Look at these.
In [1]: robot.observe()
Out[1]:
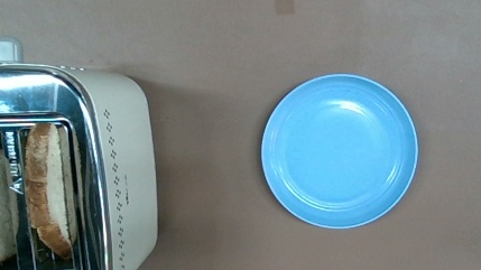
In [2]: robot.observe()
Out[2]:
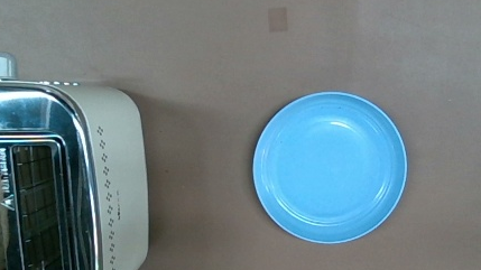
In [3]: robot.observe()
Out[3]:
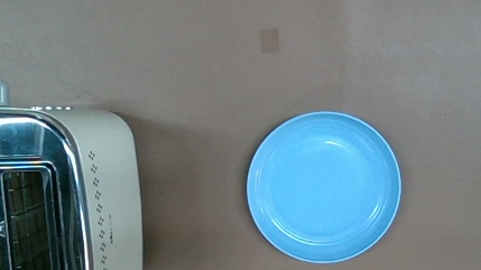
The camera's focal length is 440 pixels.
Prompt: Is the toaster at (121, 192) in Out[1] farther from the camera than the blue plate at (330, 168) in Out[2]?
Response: no

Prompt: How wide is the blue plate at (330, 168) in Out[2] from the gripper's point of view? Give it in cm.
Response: 20.0cm

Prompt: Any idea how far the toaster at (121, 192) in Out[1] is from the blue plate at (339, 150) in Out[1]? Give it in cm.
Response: 27.2cm

